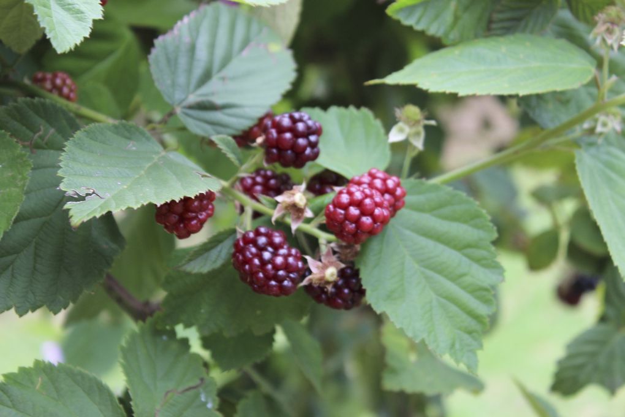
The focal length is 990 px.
Estimate how far from the lens the green leaf near (499, 67) is. Report lengths in millimetres. Answer in JSON.
=> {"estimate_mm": 300}
Of the two, the plant branch near (129, 300) and the ripe blackberry near (268, 262), which one is farther back? Answer in JSON.
=> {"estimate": "plant branch"}
What's the camera depth reading for the green stem near (269, 213) in millimetres? Answer in JSON.
=> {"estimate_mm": 281}
how far away is the surface at (539, 102) from the camera in this shot
Report lengths in millimetres. Answer in JSON.
=> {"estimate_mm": 335}
depth from camera for the surface at (107, 62)
Report lengths in millimetres. Answer in JSON.
=> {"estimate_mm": 371}
From the ripe blackberry near (268, 262), how far is the green stem near (269, 213) in millimetres? Answer in JSON.
=> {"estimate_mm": 17}
Tell me the distance from the viewpoint to the surface at (621, 172). Report lengths in millimetres. Answer in JSON.
=> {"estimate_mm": 310}
how far away is the green leaf near (499, 67) from the plant branch near (129, 300)
Report lengths in millimetres. Answer in JSON.
=> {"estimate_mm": 141}
